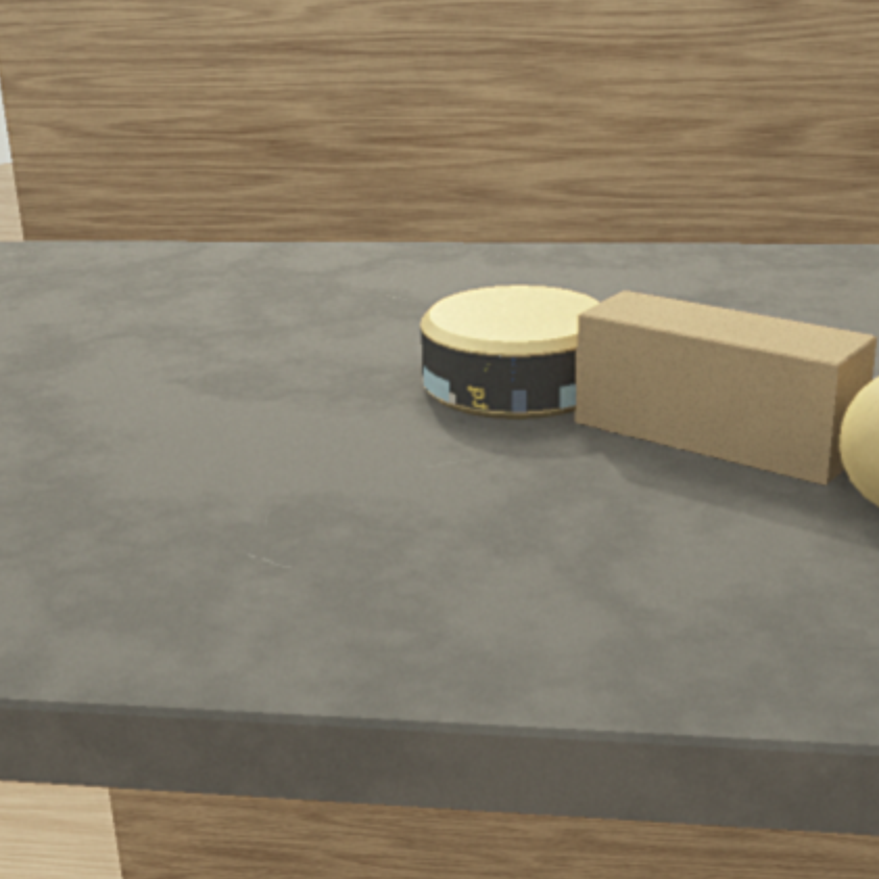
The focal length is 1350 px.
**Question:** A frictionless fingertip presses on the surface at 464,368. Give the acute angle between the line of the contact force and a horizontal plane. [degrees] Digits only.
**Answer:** 0

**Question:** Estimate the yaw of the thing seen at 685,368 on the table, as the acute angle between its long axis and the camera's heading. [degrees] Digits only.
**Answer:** 52

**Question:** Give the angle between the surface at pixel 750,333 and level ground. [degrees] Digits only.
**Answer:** 0

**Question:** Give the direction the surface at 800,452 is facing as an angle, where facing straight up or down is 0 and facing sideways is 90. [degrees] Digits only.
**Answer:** 90

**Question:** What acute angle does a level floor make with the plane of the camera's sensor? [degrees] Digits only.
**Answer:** 67

